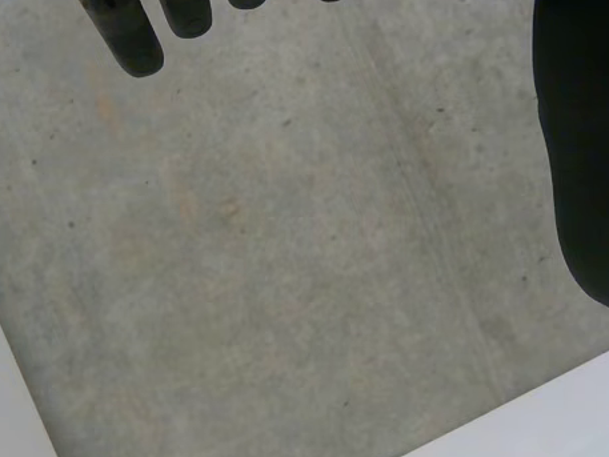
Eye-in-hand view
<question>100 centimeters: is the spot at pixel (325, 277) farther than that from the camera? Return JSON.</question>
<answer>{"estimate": false}</answer>
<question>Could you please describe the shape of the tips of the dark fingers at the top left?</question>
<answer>Rounded</answer>
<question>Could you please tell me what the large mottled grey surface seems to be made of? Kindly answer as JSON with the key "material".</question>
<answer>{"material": "concrete"}</answer>
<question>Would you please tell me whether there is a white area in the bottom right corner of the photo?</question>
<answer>Yes, there is.</answer>
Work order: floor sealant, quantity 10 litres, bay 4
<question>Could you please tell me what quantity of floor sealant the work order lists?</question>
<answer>10 litres</answer>
